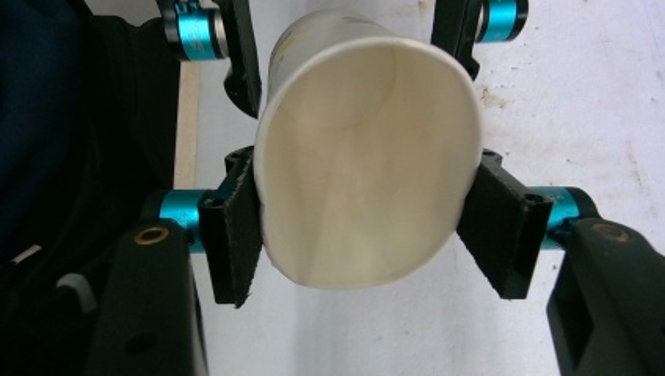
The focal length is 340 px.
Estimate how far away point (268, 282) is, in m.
0.180
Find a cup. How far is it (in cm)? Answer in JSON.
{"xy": [367, 151], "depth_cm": 13.5}
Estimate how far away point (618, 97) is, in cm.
21.6
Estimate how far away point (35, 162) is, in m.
0.231
